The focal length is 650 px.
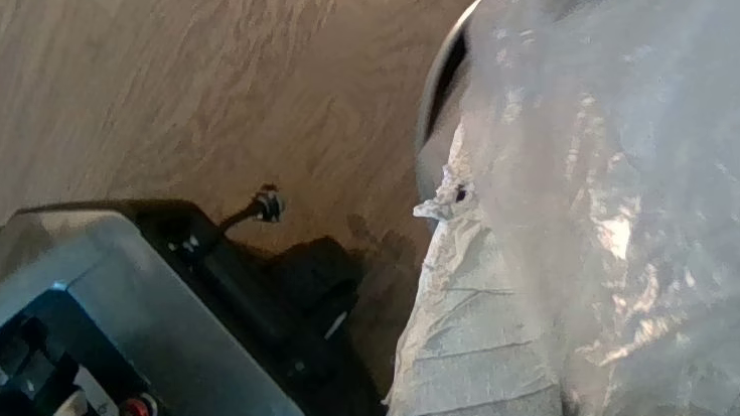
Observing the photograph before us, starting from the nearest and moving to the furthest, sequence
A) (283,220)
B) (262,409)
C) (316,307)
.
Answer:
(262,409) < (316,307) < (283,220)

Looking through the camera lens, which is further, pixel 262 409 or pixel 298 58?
pixel 298 58

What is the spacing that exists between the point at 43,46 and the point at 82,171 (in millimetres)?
180

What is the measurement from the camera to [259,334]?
1.833 ft

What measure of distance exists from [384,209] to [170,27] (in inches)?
14.46

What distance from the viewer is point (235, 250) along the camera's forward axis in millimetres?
619

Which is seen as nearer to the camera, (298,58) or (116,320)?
(116,320)

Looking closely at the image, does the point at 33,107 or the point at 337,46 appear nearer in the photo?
the point at 337,46

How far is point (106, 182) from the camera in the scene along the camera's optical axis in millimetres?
916

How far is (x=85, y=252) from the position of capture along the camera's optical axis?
0.59m

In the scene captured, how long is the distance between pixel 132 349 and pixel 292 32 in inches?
15.41

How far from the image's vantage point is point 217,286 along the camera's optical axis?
0.57m

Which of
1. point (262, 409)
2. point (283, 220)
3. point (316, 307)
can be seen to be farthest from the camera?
point (283, 220)

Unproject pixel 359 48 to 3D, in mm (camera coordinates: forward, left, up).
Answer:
(745, 10, 183)

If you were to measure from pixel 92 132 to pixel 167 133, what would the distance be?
0.404 ft

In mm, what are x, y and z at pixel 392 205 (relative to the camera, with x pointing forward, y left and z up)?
(743, -27, 3)

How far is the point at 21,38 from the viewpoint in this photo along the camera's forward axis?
95.8 centimetres

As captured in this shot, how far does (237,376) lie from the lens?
0.54 m

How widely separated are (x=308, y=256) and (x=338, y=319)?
75 mm

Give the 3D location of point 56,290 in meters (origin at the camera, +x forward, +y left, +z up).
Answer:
(0.617, 0.266, -0.069)

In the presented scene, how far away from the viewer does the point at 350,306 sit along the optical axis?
73.0cm

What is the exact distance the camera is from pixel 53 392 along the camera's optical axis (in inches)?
26.37

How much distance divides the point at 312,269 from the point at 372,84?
22.0 cm
